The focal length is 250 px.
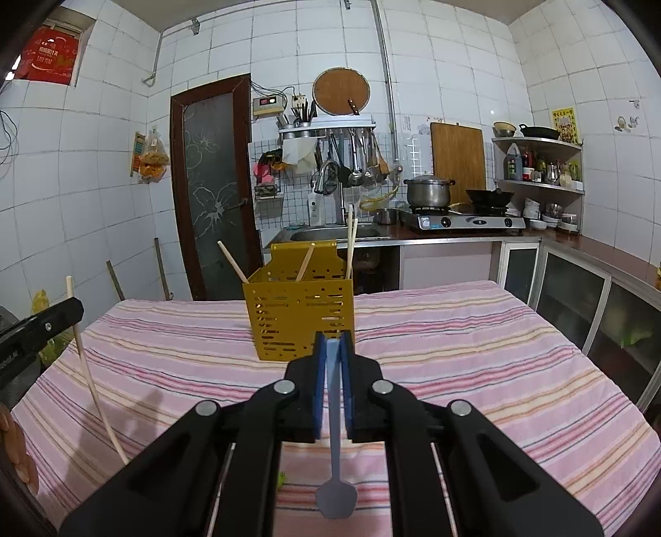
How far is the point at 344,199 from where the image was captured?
153.2 cm

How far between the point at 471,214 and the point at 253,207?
1.346 meters

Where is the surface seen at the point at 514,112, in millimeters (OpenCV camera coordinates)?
(1496, -1295, 1357)

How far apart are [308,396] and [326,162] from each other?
1434 mm

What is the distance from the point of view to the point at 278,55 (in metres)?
1.253

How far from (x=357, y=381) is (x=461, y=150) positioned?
6.119 ft

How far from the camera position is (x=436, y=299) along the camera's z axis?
19.64 inches

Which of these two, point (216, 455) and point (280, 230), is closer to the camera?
point (216, 455)

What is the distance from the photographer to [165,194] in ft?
5.089

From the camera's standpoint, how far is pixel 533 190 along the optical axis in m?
1.431

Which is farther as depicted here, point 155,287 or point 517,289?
point 155,287

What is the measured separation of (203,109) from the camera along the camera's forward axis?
4.500 ft

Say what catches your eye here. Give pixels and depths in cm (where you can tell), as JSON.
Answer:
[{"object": "steel pot", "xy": [429, 191], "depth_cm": 119.4}, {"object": "stove", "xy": [469, 222], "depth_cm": 114.4}, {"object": "sink", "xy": [335, 234]}, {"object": "pale blue spatula", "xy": [336, 492]}, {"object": "yellow perforated utensil holder", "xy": [304, 318], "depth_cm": 34.5}]

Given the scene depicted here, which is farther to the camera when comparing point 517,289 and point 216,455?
point 517,289

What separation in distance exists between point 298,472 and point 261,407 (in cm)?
20.1

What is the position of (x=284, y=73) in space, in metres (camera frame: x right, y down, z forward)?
(-0.317, -1.325, 1.302)

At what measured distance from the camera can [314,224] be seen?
62.30 inches

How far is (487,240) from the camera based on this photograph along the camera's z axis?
1.095m
